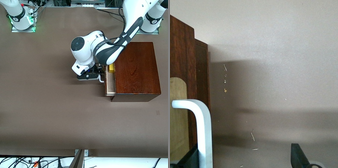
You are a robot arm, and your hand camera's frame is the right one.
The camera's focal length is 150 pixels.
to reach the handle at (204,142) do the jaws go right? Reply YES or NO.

NO

